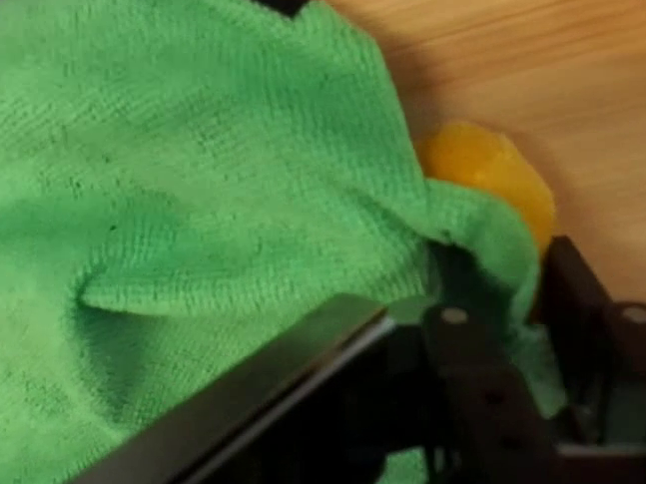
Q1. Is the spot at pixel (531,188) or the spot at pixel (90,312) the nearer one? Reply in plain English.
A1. the spot at pixel (531,188)

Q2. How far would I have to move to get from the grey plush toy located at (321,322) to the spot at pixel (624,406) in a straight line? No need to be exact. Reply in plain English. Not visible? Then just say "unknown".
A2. unknown

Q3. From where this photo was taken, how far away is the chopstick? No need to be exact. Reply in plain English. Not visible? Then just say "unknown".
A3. unknown

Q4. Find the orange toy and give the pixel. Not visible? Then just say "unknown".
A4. (488,161)

